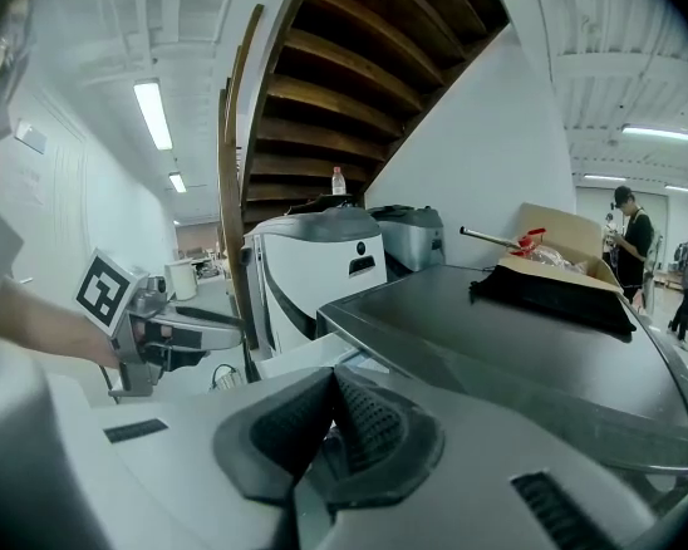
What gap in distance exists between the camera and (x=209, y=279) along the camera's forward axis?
4.309m

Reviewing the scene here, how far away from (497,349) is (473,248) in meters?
1.368

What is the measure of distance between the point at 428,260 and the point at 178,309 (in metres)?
1.198

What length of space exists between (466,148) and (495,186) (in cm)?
34.3

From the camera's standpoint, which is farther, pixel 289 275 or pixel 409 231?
pixel 409 231

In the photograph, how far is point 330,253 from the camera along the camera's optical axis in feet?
2.115

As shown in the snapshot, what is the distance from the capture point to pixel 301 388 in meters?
0.080

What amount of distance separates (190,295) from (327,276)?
430.2 centimetres

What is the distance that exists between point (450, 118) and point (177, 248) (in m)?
5.026

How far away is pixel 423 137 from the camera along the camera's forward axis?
50.03 inches

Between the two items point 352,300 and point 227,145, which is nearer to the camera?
point 352,300

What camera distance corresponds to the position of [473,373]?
167mm

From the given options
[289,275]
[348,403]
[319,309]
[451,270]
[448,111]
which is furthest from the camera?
[448,111]

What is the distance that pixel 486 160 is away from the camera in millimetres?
1020

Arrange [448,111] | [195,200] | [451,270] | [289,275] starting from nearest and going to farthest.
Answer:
1. [451,270]
2. [289,275]
3. [448,111]
4. [195,200]

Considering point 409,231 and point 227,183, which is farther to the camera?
point 227,183

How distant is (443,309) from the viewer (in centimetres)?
32.2

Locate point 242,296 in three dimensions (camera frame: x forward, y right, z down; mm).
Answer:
(1415, -813, 179)

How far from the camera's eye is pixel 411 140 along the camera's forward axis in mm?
1351

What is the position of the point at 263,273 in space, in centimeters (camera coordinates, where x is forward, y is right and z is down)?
(76.1, -34.1, -0.7)

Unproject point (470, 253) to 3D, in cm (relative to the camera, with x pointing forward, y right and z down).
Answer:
(130.2, 96.6, -16.6)

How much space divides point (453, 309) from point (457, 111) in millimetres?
1577

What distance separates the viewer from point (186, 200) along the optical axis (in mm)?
3185
